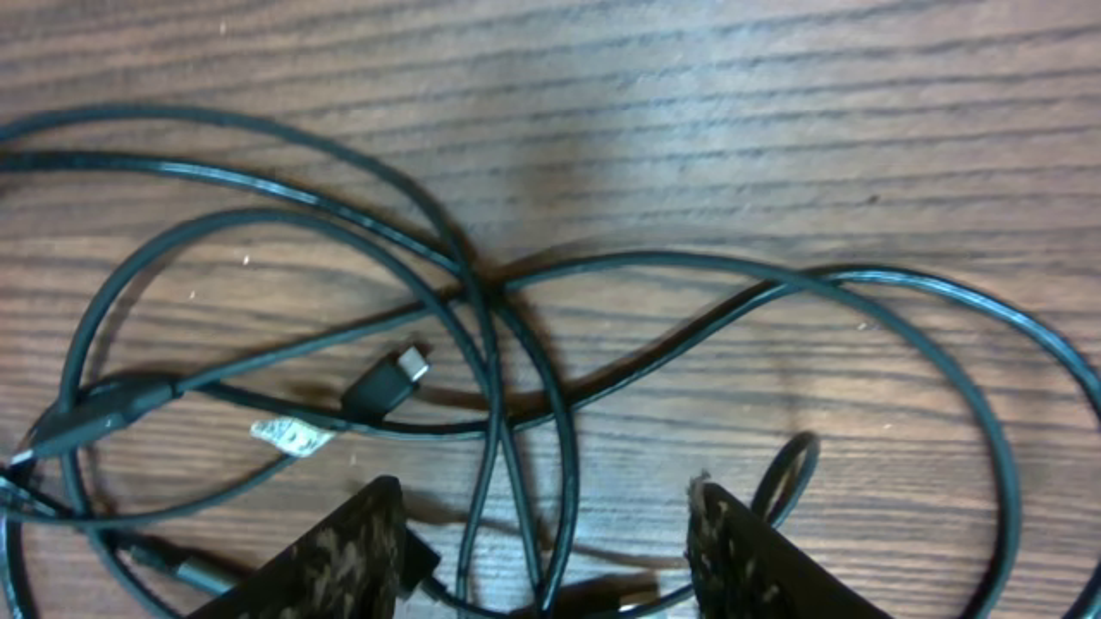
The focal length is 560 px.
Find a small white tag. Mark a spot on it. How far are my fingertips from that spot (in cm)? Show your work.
Where the fingertips would meet: at (546, 508), depth ~ 9.5 cm
Small white tag: at (296, 437), depth ~ 16.1 cm
Ahead = object depth - fingertip depth = 16.1 - 9.5 = 6.6 cm
Right of the fingertips ~ -7.3 cm
Down from the fingertips ~ 0.3 cm
Straight-line distance = sqrt(ahead**2 + right**2 + down**2) = sqrt(6.6**2 + (-7.3)**2 + 0.3**2) = 9.8 cm
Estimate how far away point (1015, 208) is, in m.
0.143
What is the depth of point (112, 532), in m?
0.173
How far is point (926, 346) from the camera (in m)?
0.150
